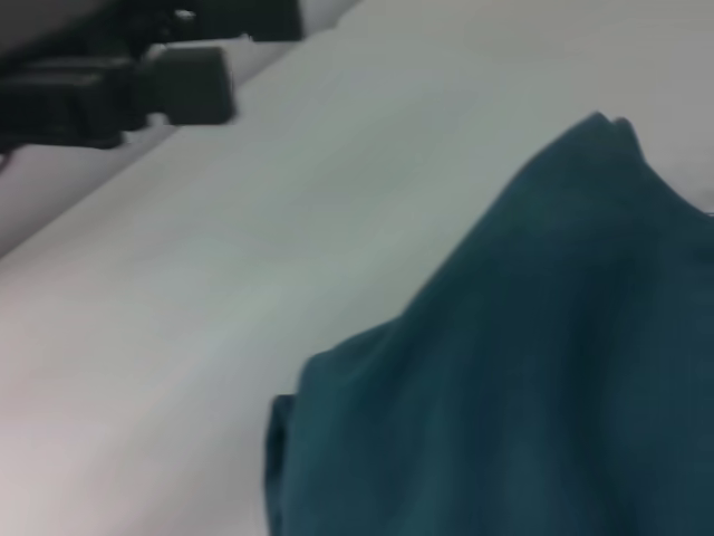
> which of the spot at pixel column 23, row 268 and the spot at pixel column 625, row 73 does the camera see from farther away
the spot at pixel column 23, row 268
> Tell me how far into the scene the spot at pixel column 141, row 169 sits, measured from the camera. No need to be exact. Say it as you would aloud.
sixty-seven centimetres
> Find the depth of the spot at pixel column 131, row 250. No need to be exact. Say it as you would aloud.
fifty-five centimetres
> How far is the spot at pixel column 23, row 268 away from the spot at pixel column 275, row 363? No need to be exact. Say it as you would aloud.
thirty-five centimetres
> In three-dimensional space, how far apart are the spot at pixel column 625, row 73 and the spot at pixel column 131, row 250? No need to be exact. Say it as you would aloud.
thirty-nine centimetres
> How far back from the lens is the spot at pixel column 275, row 363? No need to be exact. Say it as you would aloud.
thirty-eight centimetres
> From the spot at pixel column 190, row 361, how far is the spot at pixel column 141, row 169? No need to be exact. Say it as you would aloud.
thirty-two centimetres
> Camera-to-spot at pixel column 171, row 178 range? No need to be exact. Say it as you would aloud.
sixty-two centimetres
